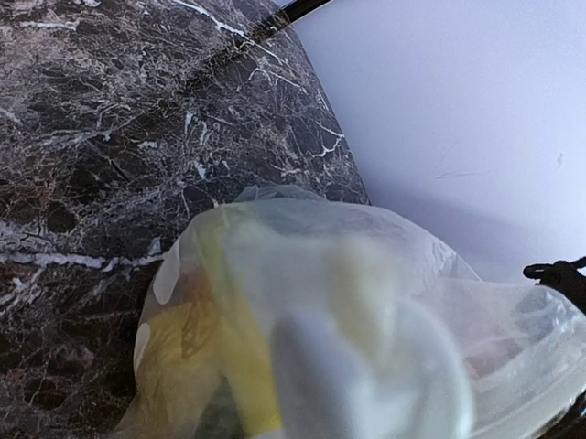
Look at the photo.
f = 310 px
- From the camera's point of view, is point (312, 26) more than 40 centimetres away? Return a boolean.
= true
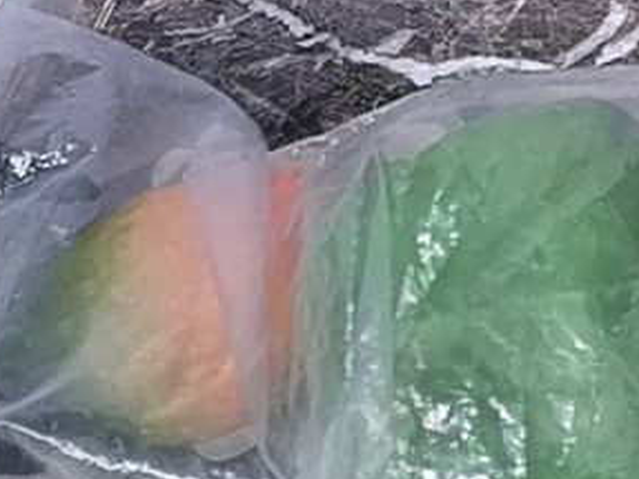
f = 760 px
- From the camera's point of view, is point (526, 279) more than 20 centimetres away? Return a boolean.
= false
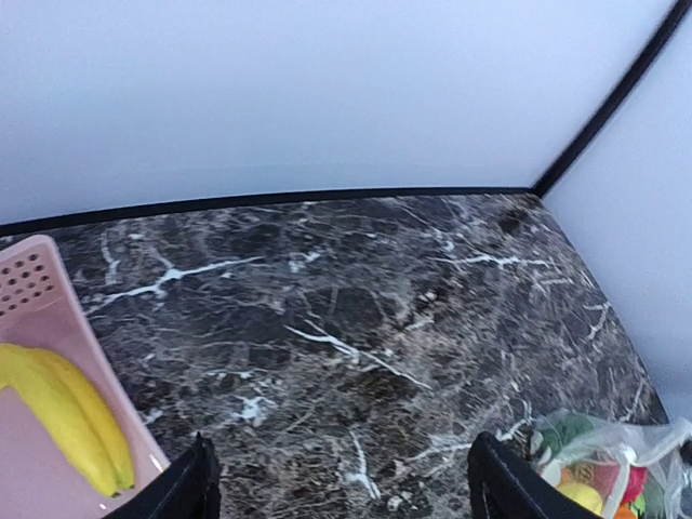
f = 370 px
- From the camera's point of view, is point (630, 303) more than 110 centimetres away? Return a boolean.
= false
